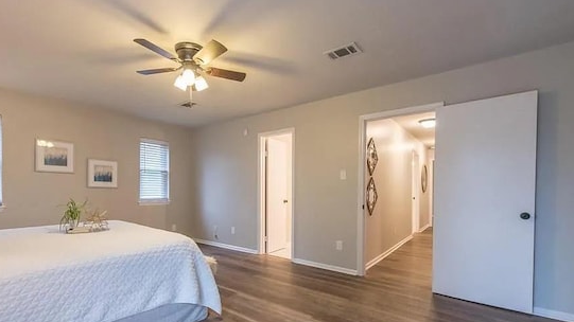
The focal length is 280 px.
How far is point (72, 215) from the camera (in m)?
2.63
